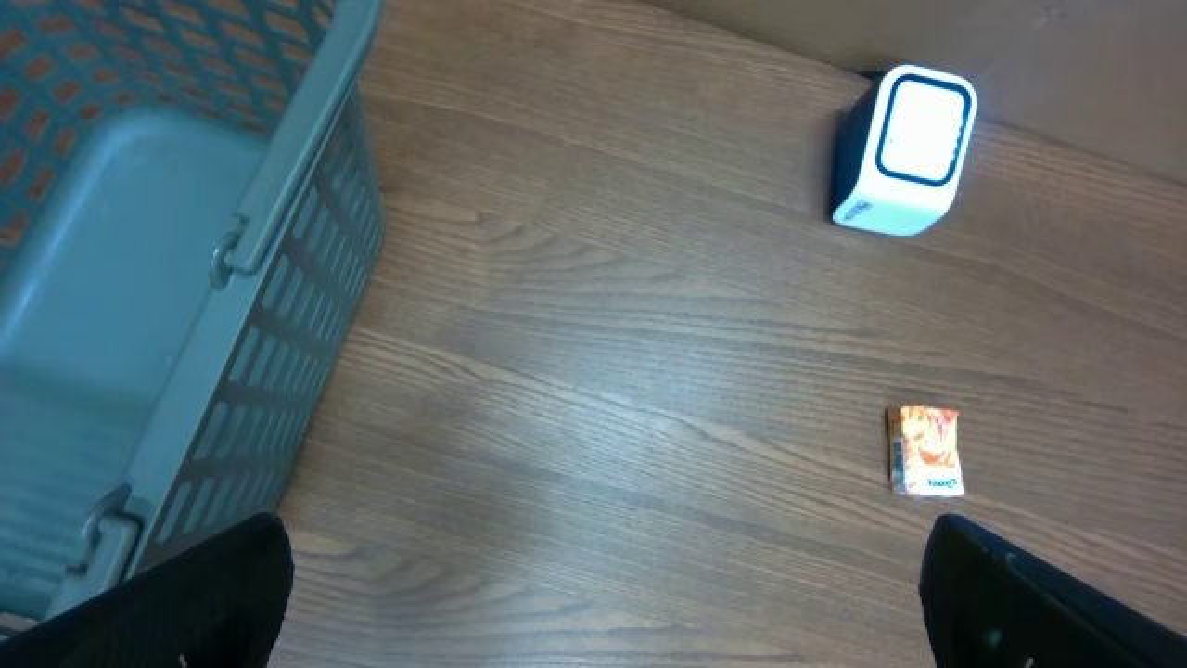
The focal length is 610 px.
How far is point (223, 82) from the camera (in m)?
0.410
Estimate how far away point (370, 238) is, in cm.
43.1
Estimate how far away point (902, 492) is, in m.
0.527
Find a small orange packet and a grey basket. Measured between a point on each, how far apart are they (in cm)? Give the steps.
Small orange packet: pixel (920, 425), depth ≈ 51.0 cm
Grey basket: pixel (191, 210), depth ≈ 47.3 cm
Gap across the image ≈ 62.2 cm
Depth gap = 51.0 − 47.3 = 3.7 cm
Total distance = √(gap across the image² + depth gap²) = √(62.2² + 3.7²) = 62.3 cm
